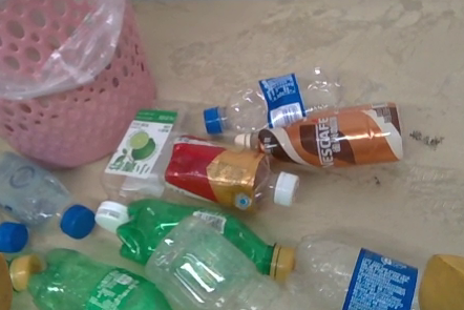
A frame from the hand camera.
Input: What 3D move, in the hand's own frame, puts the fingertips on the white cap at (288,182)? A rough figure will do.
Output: 7 cm to the right, 15 cm down, 25 cm forward
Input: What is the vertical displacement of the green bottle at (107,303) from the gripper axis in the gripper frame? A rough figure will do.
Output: 19 cm down
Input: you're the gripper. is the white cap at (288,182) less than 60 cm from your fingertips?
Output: Yes
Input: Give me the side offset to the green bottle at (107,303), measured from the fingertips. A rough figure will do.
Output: 8 cm to the left
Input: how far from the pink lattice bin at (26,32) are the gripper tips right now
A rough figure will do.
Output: 31 cm
